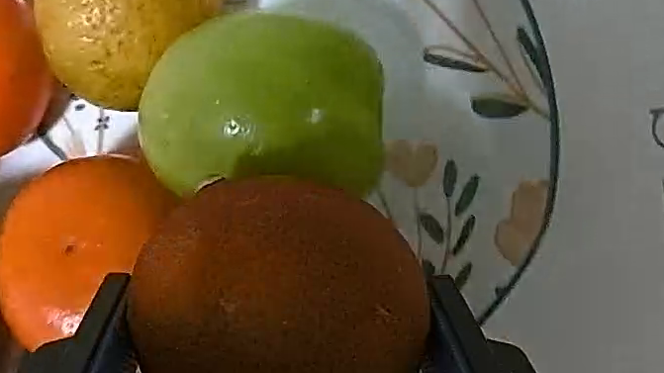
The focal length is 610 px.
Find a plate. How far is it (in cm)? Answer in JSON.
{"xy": [490, 53], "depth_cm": 15.2}
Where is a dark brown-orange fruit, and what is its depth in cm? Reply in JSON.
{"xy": [277, 316], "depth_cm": 9.2}
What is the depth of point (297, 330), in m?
0.091
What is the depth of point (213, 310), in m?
0.093
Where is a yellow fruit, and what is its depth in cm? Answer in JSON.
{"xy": [119, 19], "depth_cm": 15.3}
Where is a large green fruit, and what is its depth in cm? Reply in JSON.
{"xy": [262, 103], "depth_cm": 12.5}
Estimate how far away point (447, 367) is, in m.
0.092
